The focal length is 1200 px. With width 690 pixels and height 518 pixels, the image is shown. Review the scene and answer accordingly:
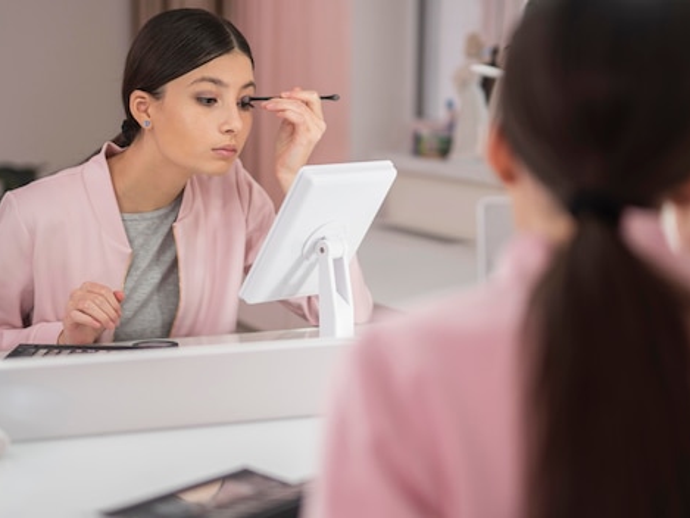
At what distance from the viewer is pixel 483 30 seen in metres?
2.84

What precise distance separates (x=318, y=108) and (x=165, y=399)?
1.64ft

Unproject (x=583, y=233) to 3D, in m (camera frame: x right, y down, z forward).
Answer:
(0.13, -0.01, 0.64)

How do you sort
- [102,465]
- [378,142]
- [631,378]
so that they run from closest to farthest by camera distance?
[631,378] → [102,465] → [378,142]

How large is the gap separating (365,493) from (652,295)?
0.63 feet

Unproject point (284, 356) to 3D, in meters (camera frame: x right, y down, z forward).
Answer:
(-0.07, 0.12, 1.47)

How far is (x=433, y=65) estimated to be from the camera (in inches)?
88.5

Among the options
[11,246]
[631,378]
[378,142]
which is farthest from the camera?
[378,142]

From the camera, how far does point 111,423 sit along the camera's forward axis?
55.0 inches

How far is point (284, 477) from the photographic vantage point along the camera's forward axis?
1.25 metres

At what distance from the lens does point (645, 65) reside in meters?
0.64

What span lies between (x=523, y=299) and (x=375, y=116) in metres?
1.35

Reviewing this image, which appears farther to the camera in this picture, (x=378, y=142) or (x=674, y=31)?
(x=378, y=142)

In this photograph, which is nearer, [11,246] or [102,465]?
[102,465]

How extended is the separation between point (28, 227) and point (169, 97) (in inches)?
10.2

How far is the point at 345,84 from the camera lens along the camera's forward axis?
1823 millimetres

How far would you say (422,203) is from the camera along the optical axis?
2.21 m

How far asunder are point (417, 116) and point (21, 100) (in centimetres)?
84

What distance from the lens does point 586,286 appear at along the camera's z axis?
2.06 feet

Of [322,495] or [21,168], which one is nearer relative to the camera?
[322,495]

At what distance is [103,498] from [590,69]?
75cm

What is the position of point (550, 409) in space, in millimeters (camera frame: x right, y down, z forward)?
(108, 79, 626)

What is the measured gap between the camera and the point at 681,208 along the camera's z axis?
2.34 ft
